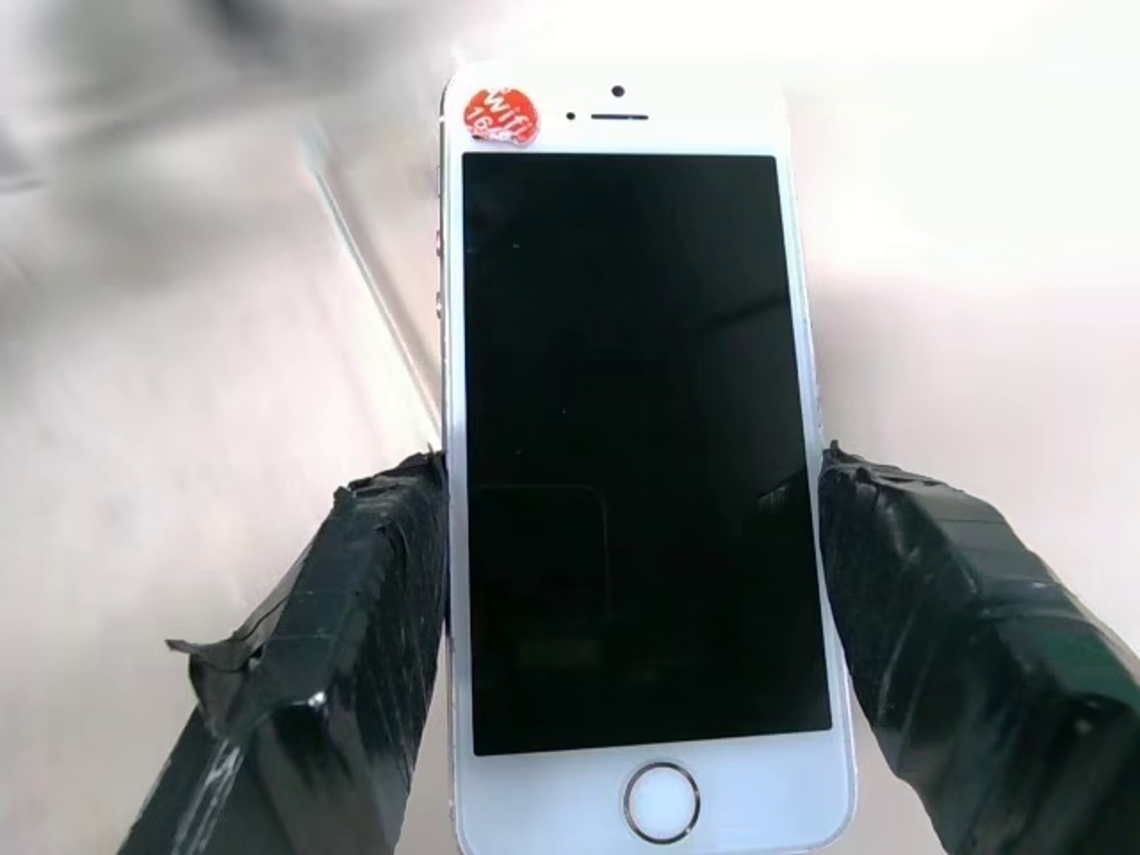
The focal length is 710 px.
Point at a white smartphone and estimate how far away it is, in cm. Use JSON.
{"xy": [651, 677], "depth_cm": 9.4}
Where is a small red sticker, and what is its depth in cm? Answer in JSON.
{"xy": [501, 114], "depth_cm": 11.2}
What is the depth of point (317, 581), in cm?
6.5
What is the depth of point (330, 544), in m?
0.07
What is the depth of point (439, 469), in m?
0.10
